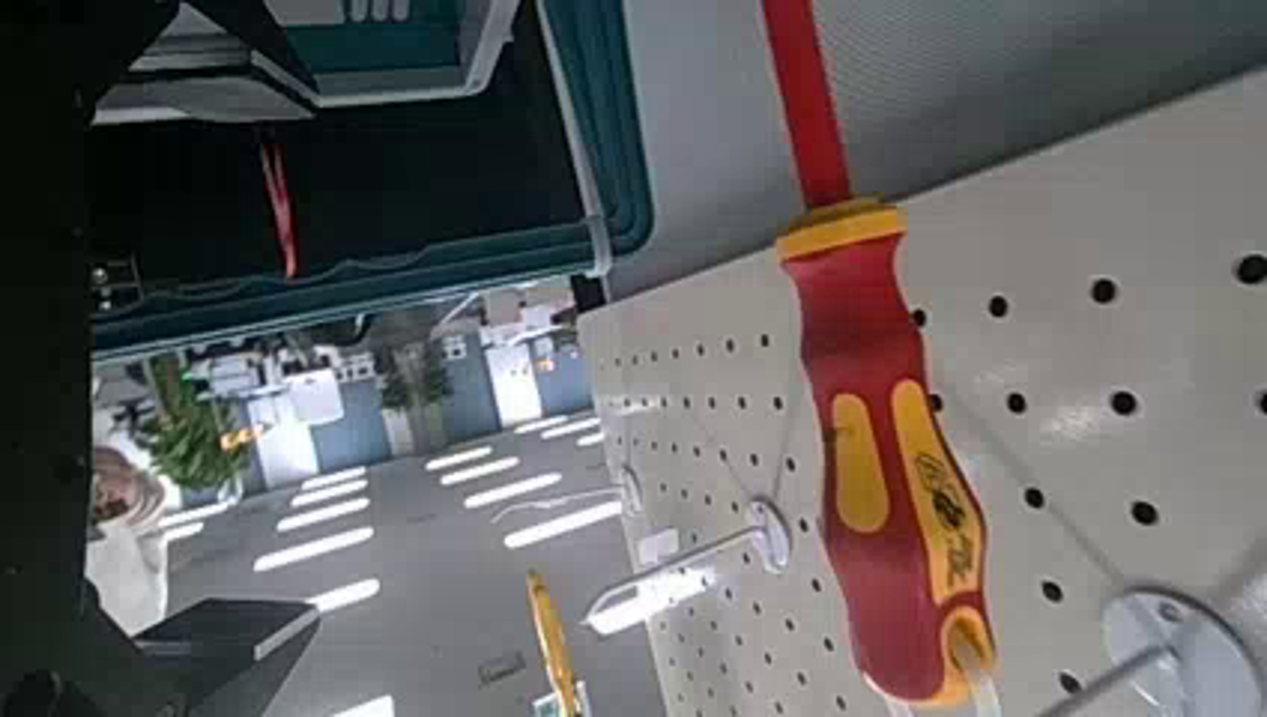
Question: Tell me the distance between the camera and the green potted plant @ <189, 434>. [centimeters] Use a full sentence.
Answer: The distance between the camera and the green potted plant @ <189, 434> comes out to 567.1cm.

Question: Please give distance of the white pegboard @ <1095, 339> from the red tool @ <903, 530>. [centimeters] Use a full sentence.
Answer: The segment joining the white pegboard @ <1095, 339> and the red tool @ <903, 530> has a length of 9.2cm.

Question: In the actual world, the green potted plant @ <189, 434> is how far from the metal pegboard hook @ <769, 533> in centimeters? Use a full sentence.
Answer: The distance of the green potted plant @ <189, 434> from the metal pegboard hook @ <769, 533> is about 671.0cm.

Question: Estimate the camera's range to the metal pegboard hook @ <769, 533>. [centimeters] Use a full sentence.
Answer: The metal pegboard hook @ <769, 533> appears at a camera distance of 31.8cm.

